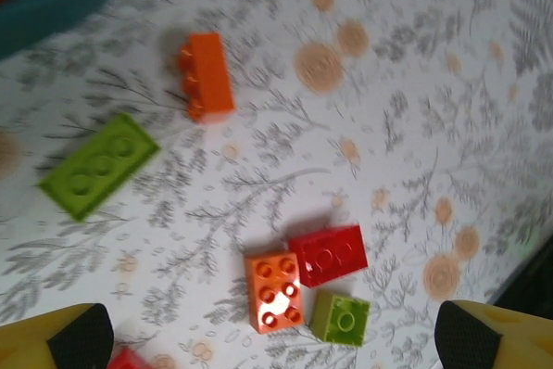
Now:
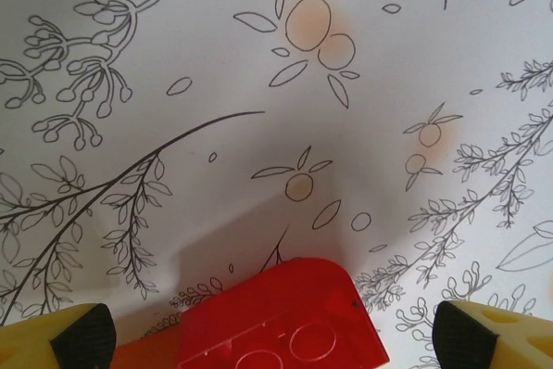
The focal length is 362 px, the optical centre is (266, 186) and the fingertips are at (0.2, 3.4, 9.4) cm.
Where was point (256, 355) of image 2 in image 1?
[323, 252]
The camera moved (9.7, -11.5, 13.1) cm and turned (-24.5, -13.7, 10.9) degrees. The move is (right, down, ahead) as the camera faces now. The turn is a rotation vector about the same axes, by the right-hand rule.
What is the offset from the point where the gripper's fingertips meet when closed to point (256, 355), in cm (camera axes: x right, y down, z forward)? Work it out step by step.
Same point in image 1: (323, 252)
Lens distortion: small
Without the rotation = (323, 252) rotated by (24.5, 13.7, -10.9) degrees = (417, 71)
Parallax in y = 71 - 355 = -284 px
Pixels from centre = 71 - 186 = -115 px
Depth = (focal length · move down - pixels from centre · move ahead) / parallax = (362 · (-11.5) - (-115) · 13.1) / (-284) = (-4163 - (-1506.5)) / (-284) = -2656.5 / (-284) = 9.4 cm
Right of the camera = (x - centre x) · depth / focal length = (256 - 266) · 9.4 / 362 = -0.3 cm
Down from the camera = (y - centre y) · depth / focal length = (355 - 186) · 9.4 / 362 = 4.4 cm
Offset = (right, down, depth) - fingertips = (-0.3, 4.4, 9.4) - (0.2, 3.4, 9.4) = (-0.5, 1.0, 0.0) cm
If I closed now, would that point be between the fingertips? yes
